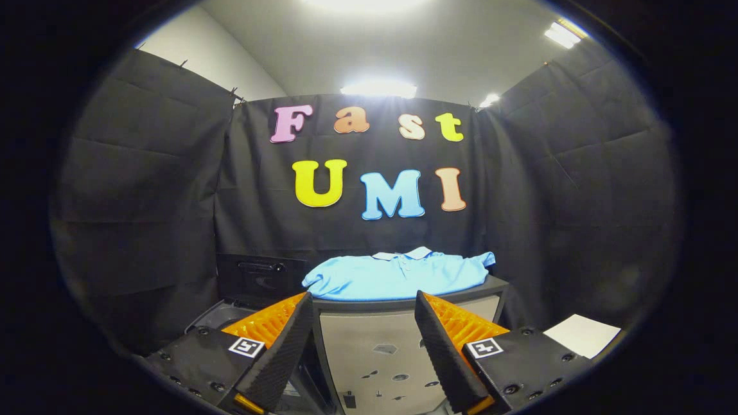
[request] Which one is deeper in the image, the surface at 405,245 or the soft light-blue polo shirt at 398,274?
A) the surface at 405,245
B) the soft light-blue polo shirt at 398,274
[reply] A)
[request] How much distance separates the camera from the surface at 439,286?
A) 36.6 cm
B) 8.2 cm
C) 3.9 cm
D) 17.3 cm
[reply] A)
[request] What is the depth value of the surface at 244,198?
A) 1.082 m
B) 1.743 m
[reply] A)
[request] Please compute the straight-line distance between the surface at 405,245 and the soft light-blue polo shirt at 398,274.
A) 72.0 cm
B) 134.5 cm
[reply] A)
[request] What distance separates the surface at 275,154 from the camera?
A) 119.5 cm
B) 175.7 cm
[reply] A)
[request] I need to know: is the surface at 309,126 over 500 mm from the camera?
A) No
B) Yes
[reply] B)
